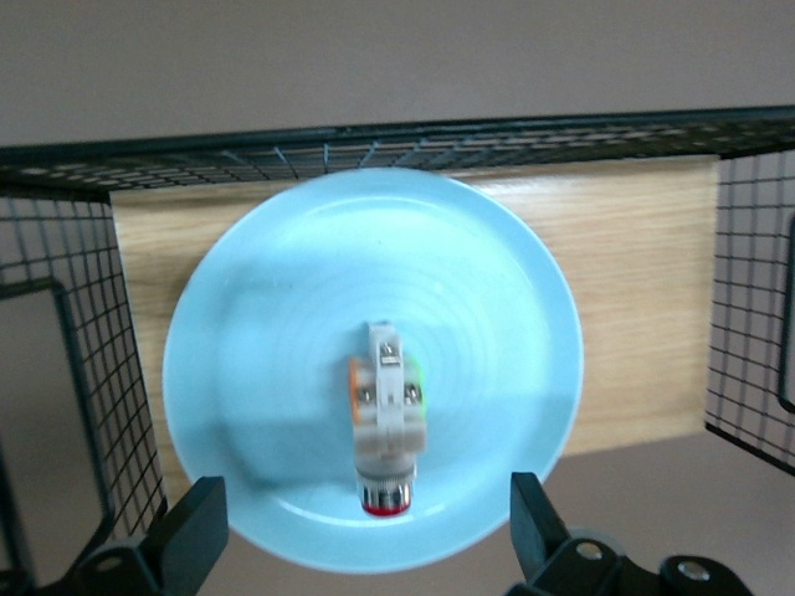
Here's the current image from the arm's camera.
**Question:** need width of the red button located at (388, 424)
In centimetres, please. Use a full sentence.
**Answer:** The true width of the red button located at (388, 424) is 3.0 cm.

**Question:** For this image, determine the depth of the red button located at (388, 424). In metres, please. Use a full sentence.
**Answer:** Along the camera's viewing axis, the red button located at (388, 424) is 0.196 m out.

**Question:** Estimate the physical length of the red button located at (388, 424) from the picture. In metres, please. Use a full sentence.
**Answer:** The longest side of the red button located at (388, 424) is approximately 0.084 m.

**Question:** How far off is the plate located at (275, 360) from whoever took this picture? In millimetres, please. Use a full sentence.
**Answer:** Relative to the camera, the plate located at (275, 360) sits at a depth of 219 mm.

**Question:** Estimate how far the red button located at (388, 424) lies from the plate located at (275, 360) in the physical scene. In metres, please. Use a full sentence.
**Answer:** The vector from the plate located at (275, 360) to the red button located at (388, 424) has a length of 0.061 m.

